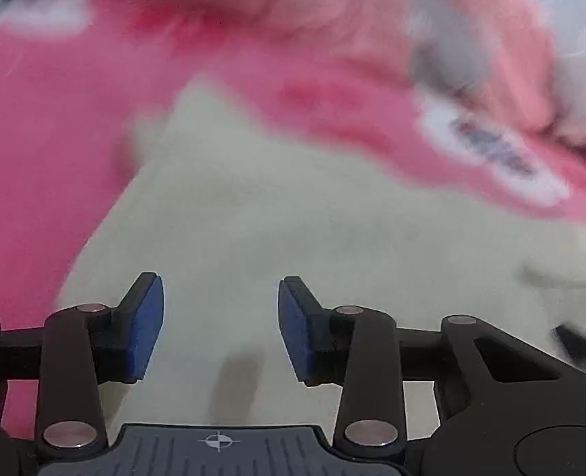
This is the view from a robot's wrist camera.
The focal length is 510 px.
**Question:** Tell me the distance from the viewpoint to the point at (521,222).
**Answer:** 35.3 centimeters.

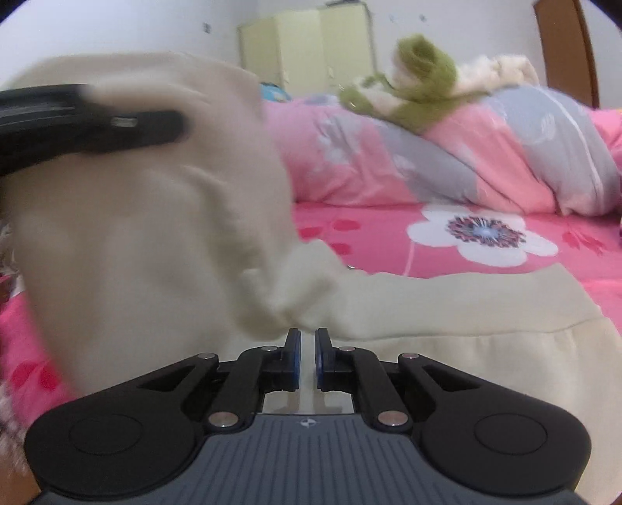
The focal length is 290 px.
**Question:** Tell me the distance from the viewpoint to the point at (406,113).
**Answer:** 44.1 centimeters.

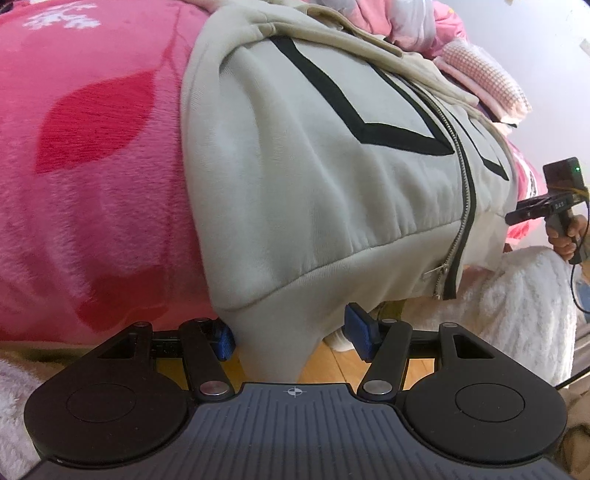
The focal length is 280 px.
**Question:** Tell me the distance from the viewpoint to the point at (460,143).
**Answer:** 20.8 centimeters.

